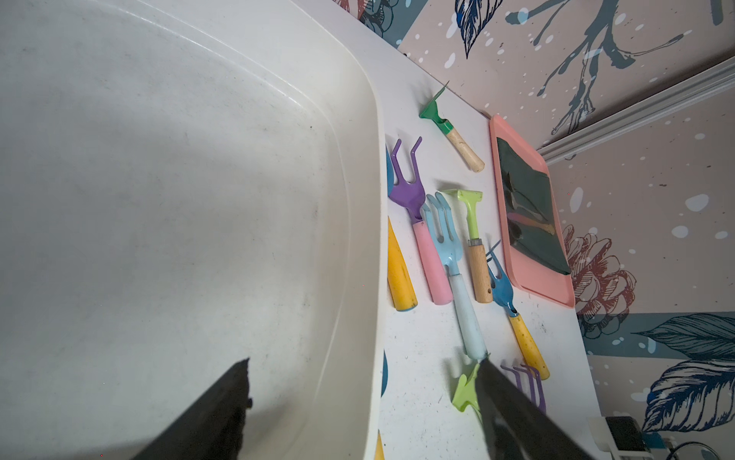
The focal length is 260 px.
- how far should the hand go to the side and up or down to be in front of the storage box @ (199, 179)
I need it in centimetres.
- Left 13.2 centimeters, up 2.5 centimeters
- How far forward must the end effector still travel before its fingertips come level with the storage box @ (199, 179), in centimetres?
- Roughly 13.9 centimeters
